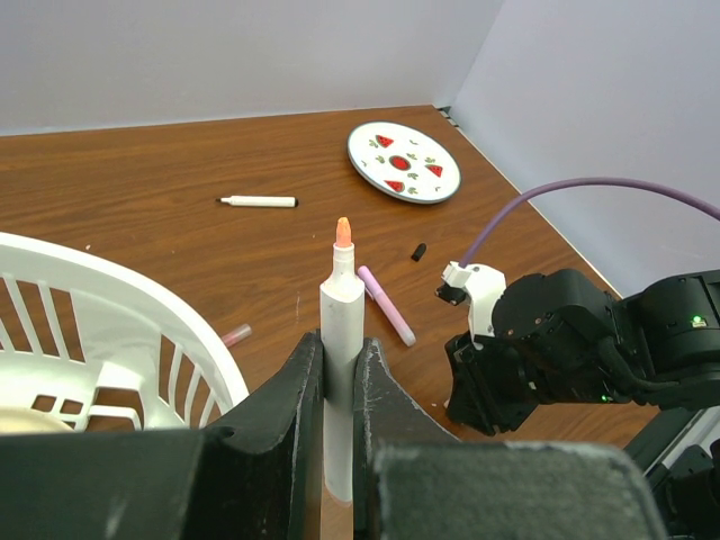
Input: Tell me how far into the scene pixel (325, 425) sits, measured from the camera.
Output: About 14.5 cm.
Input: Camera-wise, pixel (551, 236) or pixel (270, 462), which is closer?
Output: Pixel (270, 462).
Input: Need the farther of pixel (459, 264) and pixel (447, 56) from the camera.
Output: Pixel (447, 56).
